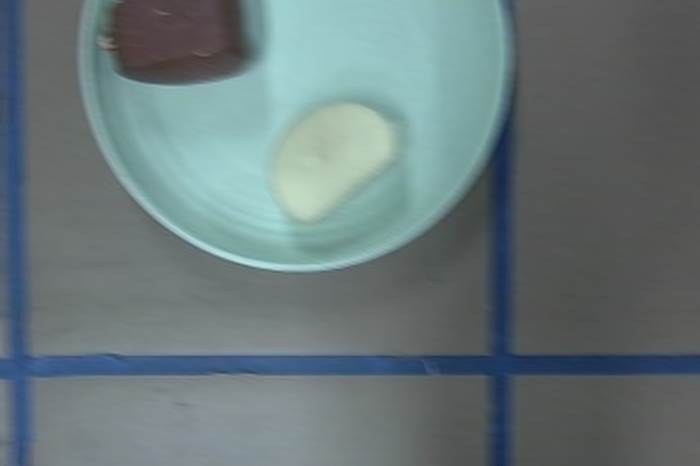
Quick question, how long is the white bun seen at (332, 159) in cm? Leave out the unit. 6.0
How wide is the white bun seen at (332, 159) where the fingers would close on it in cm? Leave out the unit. 4.2
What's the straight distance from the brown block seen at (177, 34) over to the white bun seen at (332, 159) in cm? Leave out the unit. 8.7
